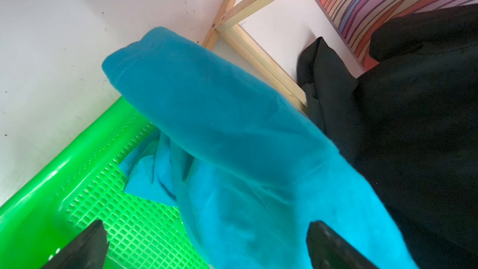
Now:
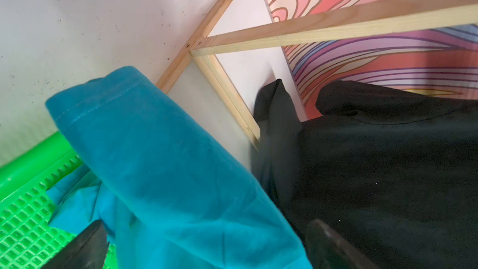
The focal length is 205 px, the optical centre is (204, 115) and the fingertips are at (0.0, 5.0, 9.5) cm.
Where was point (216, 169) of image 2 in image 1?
[237, 90]
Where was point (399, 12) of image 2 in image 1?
out of view
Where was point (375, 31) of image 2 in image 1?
out of view
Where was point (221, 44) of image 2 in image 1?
[241, 10]
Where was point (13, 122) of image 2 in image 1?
[87, 114]
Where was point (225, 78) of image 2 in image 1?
[256, 47]
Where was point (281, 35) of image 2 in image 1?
out of view
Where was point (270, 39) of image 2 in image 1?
out of view
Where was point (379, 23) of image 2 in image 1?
out of view
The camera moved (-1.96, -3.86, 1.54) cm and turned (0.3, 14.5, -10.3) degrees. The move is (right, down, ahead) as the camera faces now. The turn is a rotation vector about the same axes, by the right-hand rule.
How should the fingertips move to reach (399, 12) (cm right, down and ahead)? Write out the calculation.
Match in image 1: out of view, so can't triangulate
Depth ≈ 13.7 cm
Right of the camera ≈ 13.0 cm
Down from the camera ≈ -6.5 cm
From the fingertips = (right, down, depth) - fingertips = (13.0, -6.5, 13.7) - (0.0, 5.0, 9.5) = (13.0, -11.5, 4.2) cm
Between the fingers? no
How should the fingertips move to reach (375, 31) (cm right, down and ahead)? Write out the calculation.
Match in image 1: out of view, so can't triangulate
Depth ≈ 15.0 cm
Right of the camera ≈ 12.5 cm
Down from the camera ≈ -5.7 cm
From the fingertips = (right, down, depth) - fingertips = (12.5, -5.7, 15.0) - (0.0, 5.0, 9.5) = (12.5, -10.7, 5.5) cm
Between the fingers? no
